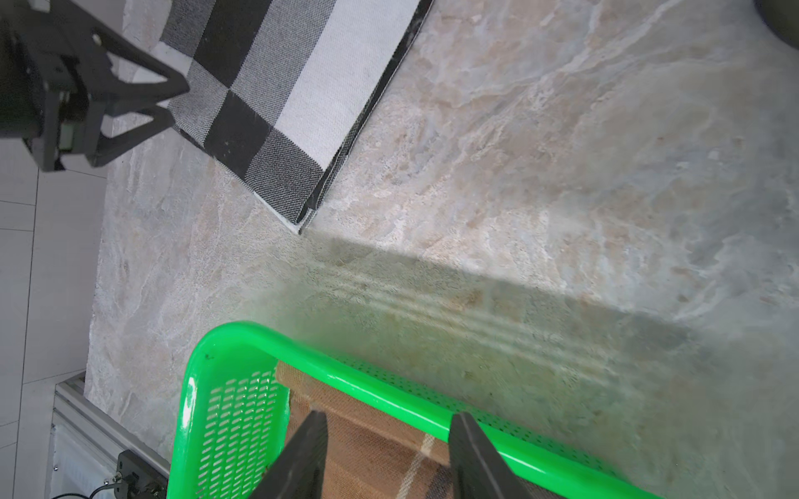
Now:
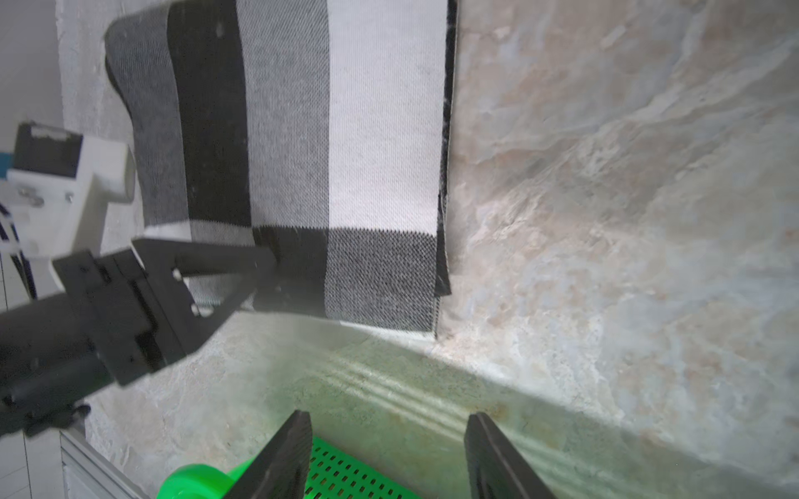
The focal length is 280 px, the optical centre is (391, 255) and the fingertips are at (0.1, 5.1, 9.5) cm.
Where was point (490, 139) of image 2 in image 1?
[468, 89]
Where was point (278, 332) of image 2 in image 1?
[293, 257]
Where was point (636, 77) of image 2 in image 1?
[563, 44]
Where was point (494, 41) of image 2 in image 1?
[471, 24]
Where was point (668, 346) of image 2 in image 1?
[593, 226]
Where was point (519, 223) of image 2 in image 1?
[489, 147]
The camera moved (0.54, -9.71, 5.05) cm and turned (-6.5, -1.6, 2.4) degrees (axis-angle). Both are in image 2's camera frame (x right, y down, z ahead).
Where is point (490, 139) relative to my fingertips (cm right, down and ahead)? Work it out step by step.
In image 1: (468, 89)
Lens distortion: small, but non-square pixels can throw off triangulation
Depth ≈ 17.5 cm
Right of the camera ≈ 6.2 cm
Down from the camera ≈ -6.8 cm
Offset = (right, down, depth) - fingertips = (6.2, -6.8, 17.5) - (0.1, 5.1, 9.5) = (6.1, -11.9, 8.0) cm
Is that point where the fingertips would close? no
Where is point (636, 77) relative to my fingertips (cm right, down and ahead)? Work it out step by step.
In image 1: (563, 44)
Lens distortion: small, but non-square pixels can throw off triangulation
Depth ≈ 14.5 cm
Right of the camera ≈ 12.7 cm
Down from the camera ≈ -8.7 cm
Offset = (right, down, depth) - fingertips = (12.7, -8.7, 14.5) - (0.1, 5.1, 9.5) = (12.6, -13.8, 5.0) cm
Is that point where the fingertips would close? no
